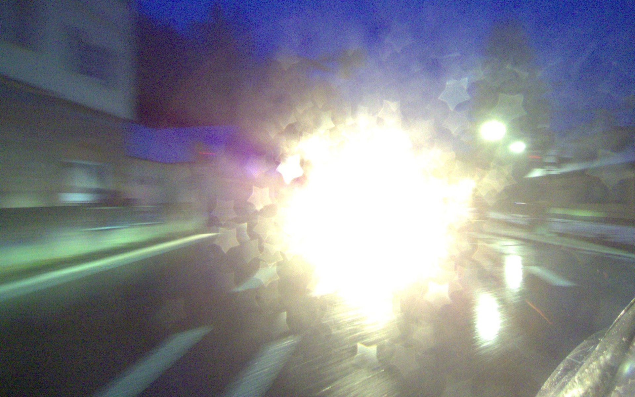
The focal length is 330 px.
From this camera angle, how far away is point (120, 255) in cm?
700

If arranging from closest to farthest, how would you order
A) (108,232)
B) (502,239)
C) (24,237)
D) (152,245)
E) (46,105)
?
(24,237) < (108,232) < (152,245) < (46,105) < (502,239)

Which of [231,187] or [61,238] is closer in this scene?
[61,238]

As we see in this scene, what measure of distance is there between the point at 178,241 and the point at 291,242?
311cm

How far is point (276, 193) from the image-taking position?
140 ft

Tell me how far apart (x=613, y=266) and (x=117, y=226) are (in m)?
11.4

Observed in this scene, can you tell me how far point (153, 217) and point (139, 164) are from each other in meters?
15.9

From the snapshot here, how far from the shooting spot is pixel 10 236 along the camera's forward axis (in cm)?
556

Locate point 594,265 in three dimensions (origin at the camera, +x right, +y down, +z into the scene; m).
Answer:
(6.13, 1.48, 7.16)

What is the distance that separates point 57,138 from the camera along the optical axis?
9.49 metres

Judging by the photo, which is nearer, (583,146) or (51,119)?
(51,119)

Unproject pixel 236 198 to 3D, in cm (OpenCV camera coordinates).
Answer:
(-709, 29, 3033)

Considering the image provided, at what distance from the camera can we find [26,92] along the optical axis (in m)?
8.47

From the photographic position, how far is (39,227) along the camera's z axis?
19.9 feet

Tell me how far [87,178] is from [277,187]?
36968 mm

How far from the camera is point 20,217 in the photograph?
18.8ft

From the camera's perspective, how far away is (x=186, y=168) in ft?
83.6

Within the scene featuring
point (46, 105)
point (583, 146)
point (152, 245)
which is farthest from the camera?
point (583, 146)

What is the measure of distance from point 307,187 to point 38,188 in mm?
42202

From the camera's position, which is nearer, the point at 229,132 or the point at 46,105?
the point at 46,105

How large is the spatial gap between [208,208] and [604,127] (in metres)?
29.3

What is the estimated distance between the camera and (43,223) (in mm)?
6140

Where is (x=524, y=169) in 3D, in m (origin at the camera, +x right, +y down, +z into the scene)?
(27.95, -3.18, 43.46)
